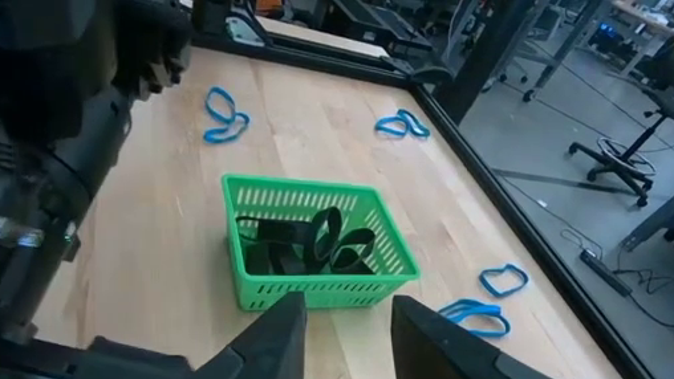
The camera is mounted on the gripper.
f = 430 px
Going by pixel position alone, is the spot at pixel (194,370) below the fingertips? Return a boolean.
true
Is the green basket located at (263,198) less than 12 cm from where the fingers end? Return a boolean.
false
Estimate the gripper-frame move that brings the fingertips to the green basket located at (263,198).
left: 5.5 cm, down: 4.7 cm and forward: 27.4 cm
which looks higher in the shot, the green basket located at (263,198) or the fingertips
the green basket located at (263,198)
